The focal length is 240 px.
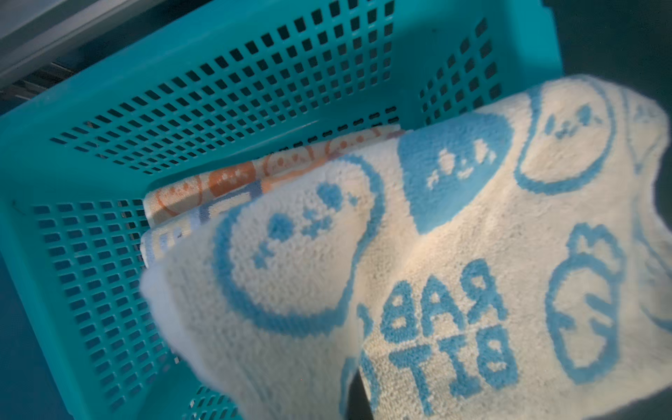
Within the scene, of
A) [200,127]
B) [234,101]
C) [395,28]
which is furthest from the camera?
[200,127]

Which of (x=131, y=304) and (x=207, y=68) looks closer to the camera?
(x=207, y=68)

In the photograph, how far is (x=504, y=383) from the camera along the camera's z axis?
94 millimetres

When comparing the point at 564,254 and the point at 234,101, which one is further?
the point at 234,101

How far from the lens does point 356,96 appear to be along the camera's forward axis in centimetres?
20.5

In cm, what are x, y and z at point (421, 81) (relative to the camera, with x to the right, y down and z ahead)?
(6.9, -9.9, 18.3)

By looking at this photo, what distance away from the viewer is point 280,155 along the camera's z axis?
0.21 meters

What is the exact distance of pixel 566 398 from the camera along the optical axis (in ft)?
0.30

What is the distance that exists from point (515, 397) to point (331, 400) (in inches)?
3.28

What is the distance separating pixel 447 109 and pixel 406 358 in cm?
15.1

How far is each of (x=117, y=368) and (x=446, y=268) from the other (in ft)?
0.89

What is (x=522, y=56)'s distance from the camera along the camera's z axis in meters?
0.11

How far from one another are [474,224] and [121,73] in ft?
0.64

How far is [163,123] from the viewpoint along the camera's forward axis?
17.6 centimetres

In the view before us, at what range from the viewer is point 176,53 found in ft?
0.43

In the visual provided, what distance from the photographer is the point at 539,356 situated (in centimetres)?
9.3

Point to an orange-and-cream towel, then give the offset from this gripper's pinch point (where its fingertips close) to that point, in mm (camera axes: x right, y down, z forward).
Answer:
[233, 177], offset (-92, -85, 125)

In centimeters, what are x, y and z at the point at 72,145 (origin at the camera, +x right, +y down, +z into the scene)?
(-19.3, -5.0, 17.4)
